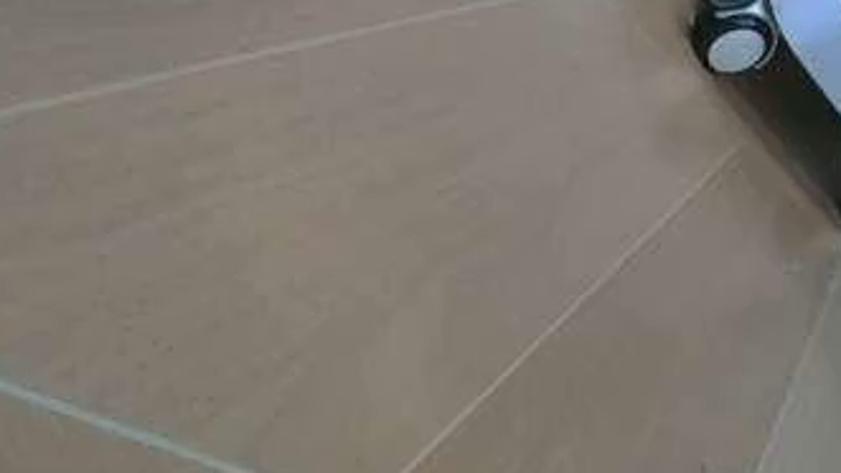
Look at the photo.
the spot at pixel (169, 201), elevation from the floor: 0.0 cm
